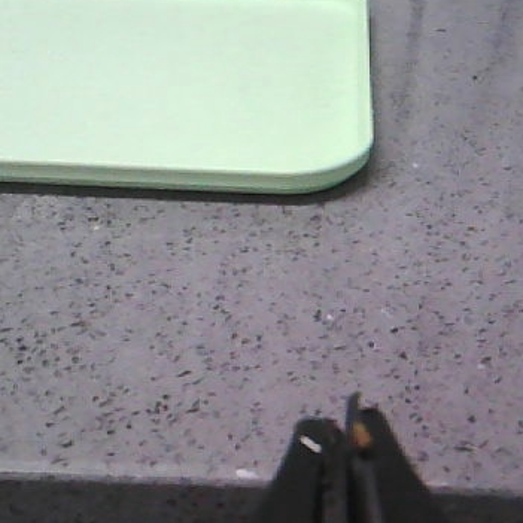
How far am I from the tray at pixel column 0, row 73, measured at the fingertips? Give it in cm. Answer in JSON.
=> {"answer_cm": 31.7}
